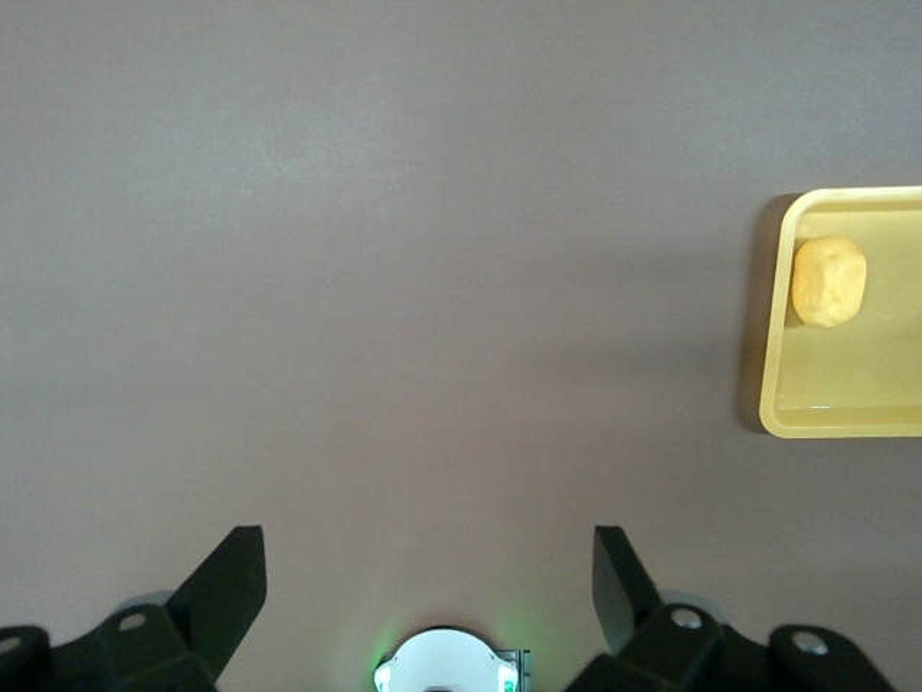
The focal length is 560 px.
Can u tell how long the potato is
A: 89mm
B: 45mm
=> A: 89mm
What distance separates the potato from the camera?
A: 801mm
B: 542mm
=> B: 542mm
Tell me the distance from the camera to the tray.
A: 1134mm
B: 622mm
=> B: 622mm
